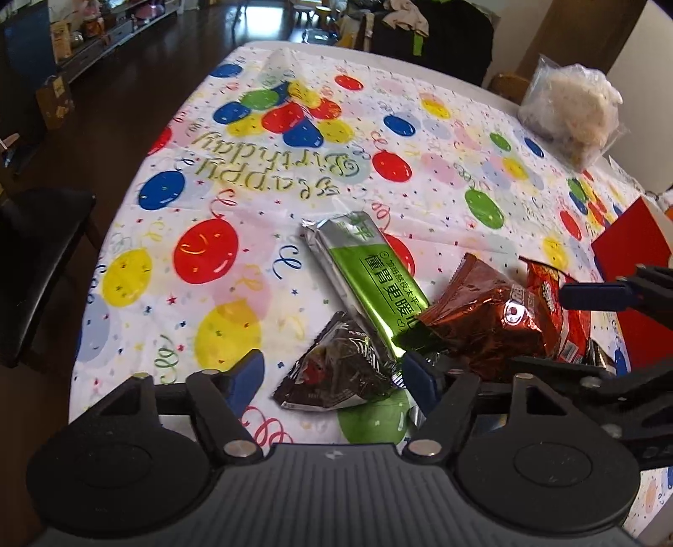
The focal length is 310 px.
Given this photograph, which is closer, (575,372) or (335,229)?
(575,372)

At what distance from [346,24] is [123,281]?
236.3cm

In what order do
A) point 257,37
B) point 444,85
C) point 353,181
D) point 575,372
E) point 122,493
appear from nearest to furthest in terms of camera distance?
point 122,493, point 575,372, point 353,181, point 444,85, point 257,37

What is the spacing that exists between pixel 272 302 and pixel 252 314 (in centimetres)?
1.5

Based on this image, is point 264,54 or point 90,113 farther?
point 90,113

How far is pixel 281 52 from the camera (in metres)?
0.366

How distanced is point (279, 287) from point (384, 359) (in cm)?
7.8

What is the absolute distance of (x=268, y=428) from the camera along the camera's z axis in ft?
0.500

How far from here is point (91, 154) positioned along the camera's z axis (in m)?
1.123

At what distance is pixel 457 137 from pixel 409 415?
34.0 centimetres

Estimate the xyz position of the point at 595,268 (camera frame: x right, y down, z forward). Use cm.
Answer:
(33.2, -1.6, 29.6)

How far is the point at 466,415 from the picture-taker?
0.071 meters

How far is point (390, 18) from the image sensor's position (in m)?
1.300

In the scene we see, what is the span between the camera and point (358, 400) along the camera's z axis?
0.151 m

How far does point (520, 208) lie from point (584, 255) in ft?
0.366

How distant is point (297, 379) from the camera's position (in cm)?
15.7

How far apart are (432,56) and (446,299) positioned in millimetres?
1948

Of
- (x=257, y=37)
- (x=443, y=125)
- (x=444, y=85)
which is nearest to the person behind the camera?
(x=443, y=125)

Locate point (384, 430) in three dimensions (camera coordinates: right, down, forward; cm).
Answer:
(2.9, 8.5, 16.4)

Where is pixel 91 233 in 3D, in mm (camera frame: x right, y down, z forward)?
(-598, -117, 607)

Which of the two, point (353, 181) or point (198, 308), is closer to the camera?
point (198, 308)

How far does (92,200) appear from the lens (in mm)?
544

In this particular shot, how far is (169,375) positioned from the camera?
0.154 meters
